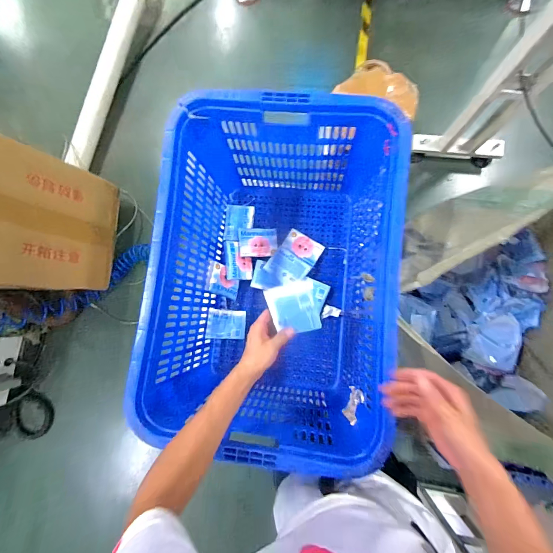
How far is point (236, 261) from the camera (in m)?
0.89
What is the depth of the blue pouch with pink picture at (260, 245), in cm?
89.7
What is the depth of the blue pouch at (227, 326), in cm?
88.3
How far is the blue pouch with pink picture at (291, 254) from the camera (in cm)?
89.0
